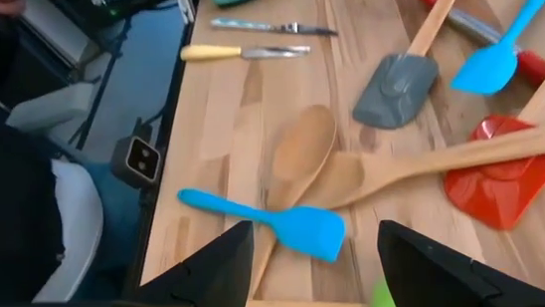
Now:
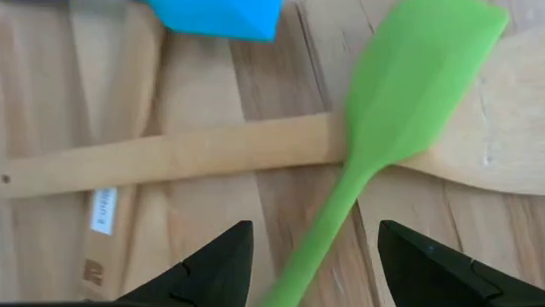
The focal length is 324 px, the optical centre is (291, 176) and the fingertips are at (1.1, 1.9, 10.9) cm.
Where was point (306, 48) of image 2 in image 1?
[352, 262]
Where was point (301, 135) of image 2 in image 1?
out of view
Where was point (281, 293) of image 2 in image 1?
out of view
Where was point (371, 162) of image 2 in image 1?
out of view
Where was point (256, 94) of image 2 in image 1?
[321, 285]
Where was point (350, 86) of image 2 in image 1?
[374, 291]
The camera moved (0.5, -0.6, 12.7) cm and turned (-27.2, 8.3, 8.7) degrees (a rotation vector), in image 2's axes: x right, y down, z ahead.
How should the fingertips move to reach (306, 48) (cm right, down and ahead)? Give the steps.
In image 1: (352, 262)
Lens distortion: small
Without the rotation = (352, 262) rotated by (27.2, -8.3, -8.7) degrees = (304, 99)
Disparity in y = 99 - 48 = 51 px
Pixels from centre = 99 - 176 = -77 px
Depth = (focal length * move down - pixels from centre * move ahead) / disparity = (324 * (-0.6) - (-77) * 12.7) / 51 = (-194.4 - (-977.9)) / 51 = 783.5 / 51 = 15.4 cm
Right of the camera = (x - centre x) * depth / focal length = (306 - 291) * 15.4 / 324 = 0.7 cm
Down from the camera = (y - centre y) * depth / focal length = (48 - 176) * 15.4 / 324 = -6.1 cm
Offset = (right, down, depth) - fingertips = (0.7, -6.1, 15.4) - (1.1, 1.9, 10.9) = (-0.4, -8.0, 4.5) cm
Is that point where the fingertips would close? no
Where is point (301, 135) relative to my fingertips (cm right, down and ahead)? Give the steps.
In image 1: out of view, so can't triangulate
Depth by eye: about 13.9 cm
Right of the camera = (x - centre x) * depth / focal length = (301 - 291) * 13.9 / 324 = 0.4 cm
Down from the camera = (y - centre y) * depth / focal length = (135 - 176) * 13.9 / 324 = -1.8 cm
Offset = (right, down, depth) - fingertips = (0.4, -1.8, 13.9) - (1.1, 1.9, 10.9) = (-0.7, -3.7, 3.0) cm
Is that point where the fingertips would close? no
